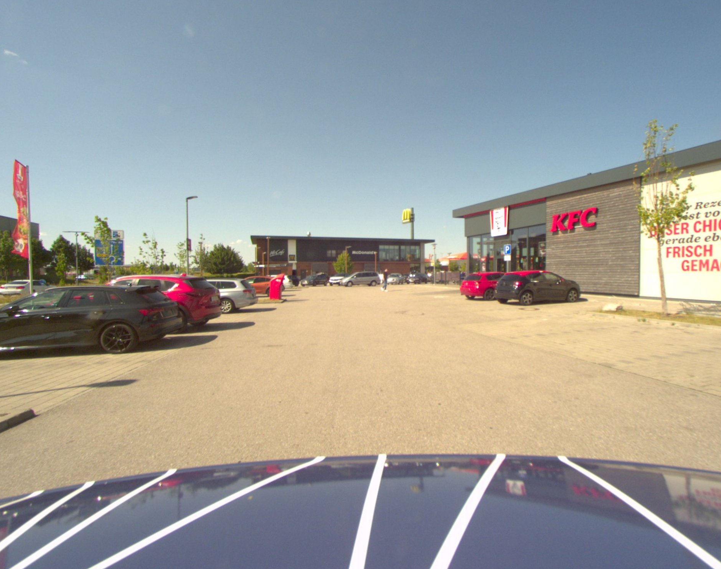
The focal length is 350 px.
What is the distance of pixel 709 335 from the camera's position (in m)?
7.67

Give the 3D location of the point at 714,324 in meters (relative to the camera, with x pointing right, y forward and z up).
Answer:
(9.12, 8.44, -1.04)

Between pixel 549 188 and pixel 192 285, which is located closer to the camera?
pixel 192 285

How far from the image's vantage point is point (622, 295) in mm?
15593

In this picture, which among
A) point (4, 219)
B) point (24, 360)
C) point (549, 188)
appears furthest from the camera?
point (4, 219)

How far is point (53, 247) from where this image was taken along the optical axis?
232 feet

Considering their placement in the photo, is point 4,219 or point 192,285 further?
point 4,219

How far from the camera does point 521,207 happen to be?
22061 millimetres

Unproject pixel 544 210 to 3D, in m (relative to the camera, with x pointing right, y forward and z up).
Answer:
(11.00, 20.07, 4.38)

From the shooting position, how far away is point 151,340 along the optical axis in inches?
301

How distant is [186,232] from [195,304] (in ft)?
37.8

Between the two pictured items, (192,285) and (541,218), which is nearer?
(192,285)

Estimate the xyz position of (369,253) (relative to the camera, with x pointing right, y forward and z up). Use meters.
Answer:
(2.23, 79.72, 6.91)

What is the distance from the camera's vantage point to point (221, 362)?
23.2 ft

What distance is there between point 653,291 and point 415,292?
540 inches

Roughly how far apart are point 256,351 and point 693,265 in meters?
16.2

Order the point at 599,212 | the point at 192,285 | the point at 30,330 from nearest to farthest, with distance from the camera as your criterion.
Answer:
the point at 30,330 < the point at 192,285 < the point at 599,212

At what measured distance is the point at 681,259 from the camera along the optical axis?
13.3m

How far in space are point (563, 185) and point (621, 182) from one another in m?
3.15

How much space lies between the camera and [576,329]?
30.1 feet

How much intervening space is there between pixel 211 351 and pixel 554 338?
313 inches

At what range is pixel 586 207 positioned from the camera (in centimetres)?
1725

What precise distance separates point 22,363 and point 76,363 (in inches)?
46.1
